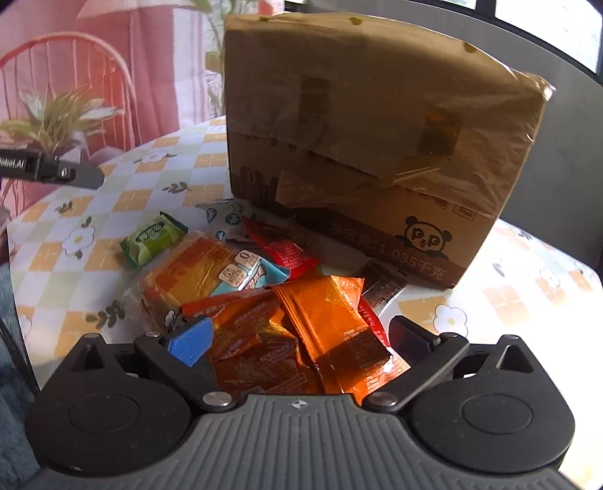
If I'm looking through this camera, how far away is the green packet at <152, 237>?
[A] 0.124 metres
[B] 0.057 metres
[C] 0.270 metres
[C]
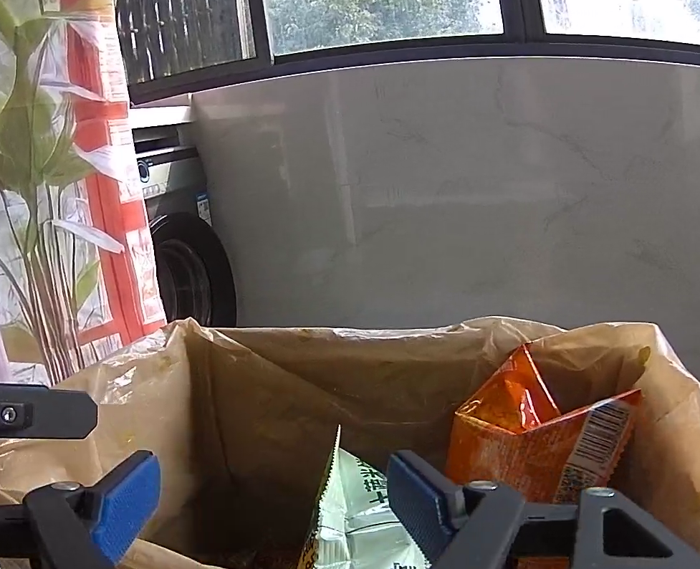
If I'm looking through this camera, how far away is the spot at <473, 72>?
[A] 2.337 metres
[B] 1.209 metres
[B]
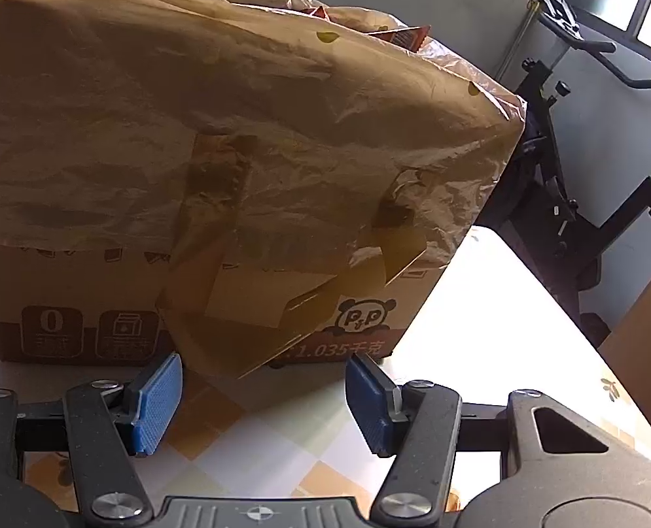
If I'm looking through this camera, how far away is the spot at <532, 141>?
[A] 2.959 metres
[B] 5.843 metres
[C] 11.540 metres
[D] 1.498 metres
[D]
